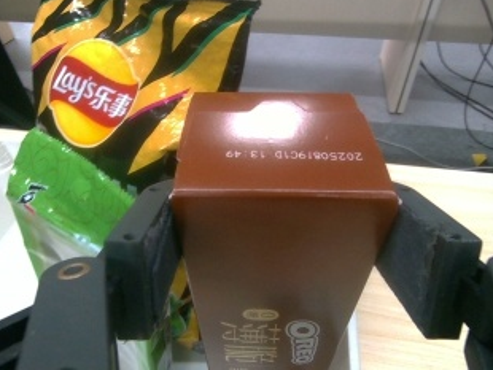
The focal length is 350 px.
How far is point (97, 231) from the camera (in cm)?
13.9
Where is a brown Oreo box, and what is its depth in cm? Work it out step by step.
Location: (282, 148)
Opposite edges: (178, 231), (388, 231)
Apparent span = 388 - 178 = 210 px
Physical span ≈ 4.5 cm
Distance from the camera = focal length · physical span / apparent span = 350 · 4.5 / 210 = 7.5 cm
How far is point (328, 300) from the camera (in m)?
0.09
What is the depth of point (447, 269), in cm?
6.6
